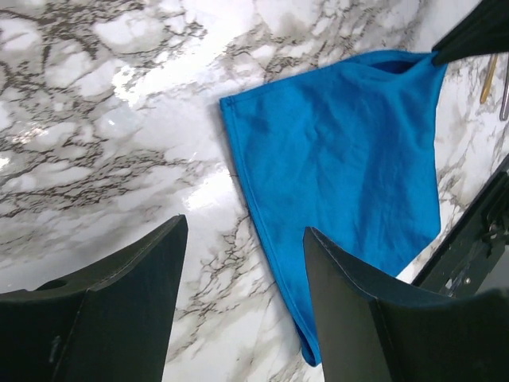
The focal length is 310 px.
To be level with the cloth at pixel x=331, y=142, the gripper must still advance 0.135 meters.
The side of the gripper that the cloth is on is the right.
